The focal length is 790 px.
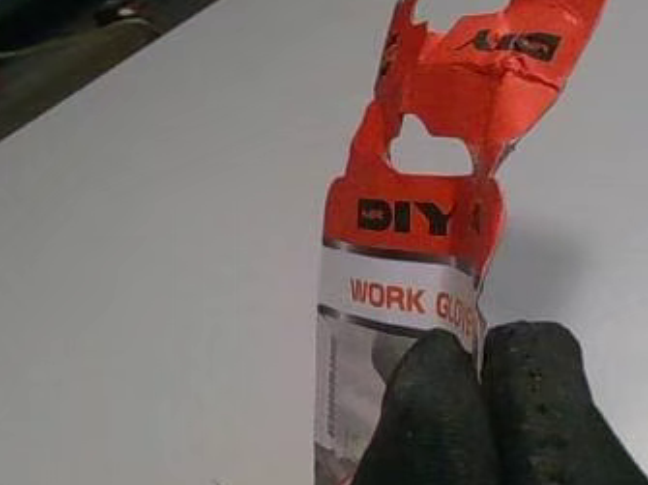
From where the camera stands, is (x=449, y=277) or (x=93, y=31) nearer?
(x=449, y=277)

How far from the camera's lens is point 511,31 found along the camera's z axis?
10.8 cm

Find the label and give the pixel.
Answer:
(451, 172)

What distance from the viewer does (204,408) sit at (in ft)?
0.87

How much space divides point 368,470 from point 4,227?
409 millimetres

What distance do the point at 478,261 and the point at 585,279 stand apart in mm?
155

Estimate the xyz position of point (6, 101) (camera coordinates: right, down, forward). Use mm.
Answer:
(-353, -157, 947)

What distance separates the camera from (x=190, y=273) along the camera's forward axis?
33.7 centimetres

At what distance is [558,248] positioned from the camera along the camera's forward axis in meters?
0.27

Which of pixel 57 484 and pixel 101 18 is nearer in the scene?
pixel 57 484

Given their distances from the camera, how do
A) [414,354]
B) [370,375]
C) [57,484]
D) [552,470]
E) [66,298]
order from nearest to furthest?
1. [552,470]
2. [414,354]
3. [370,375]
4. [57,484]
5. [66,298]

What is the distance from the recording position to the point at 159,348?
11.89 inches

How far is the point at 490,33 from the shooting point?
0.11 m

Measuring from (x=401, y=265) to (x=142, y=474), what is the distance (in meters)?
0.17

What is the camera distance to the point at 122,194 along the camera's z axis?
1.397ft

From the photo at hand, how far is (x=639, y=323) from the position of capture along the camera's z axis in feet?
0.74

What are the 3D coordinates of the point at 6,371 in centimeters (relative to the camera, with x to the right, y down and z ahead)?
(-12.6, 5.3, 32.7)

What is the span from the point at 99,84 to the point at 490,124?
20.44 inches
